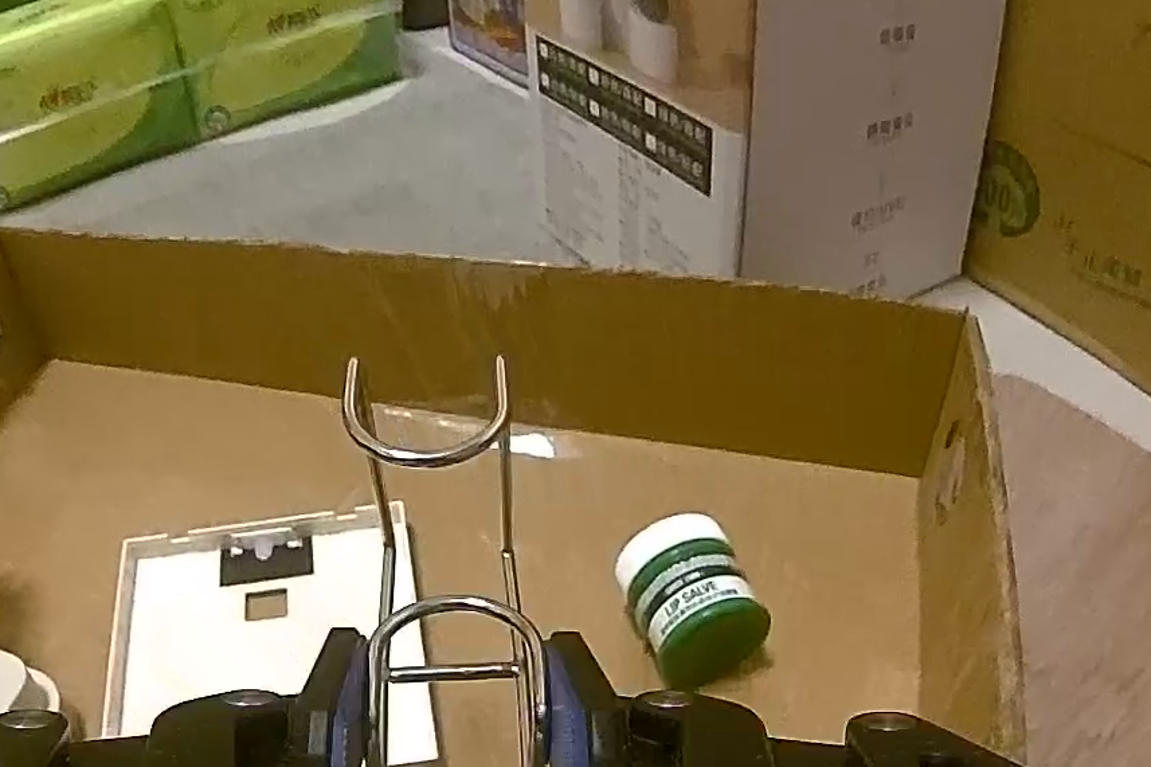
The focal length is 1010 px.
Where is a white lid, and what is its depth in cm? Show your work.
Pixel: (670, 539)
Edges: (616, 569), (715, 521)
Span in the image = √((715 - 616)² + (569 - 521)²) = 110 px
True span ≈ 2.8 cm
Depth = focal length · true span / span in the image = 1010 · 2.8 / 110 = 25.7 cm
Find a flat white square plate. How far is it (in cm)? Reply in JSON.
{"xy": [263, 629], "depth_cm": 27.2}
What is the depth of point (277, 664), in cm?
26.3
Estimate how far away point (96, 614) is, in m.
0.284
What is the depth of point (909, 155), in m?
0.324
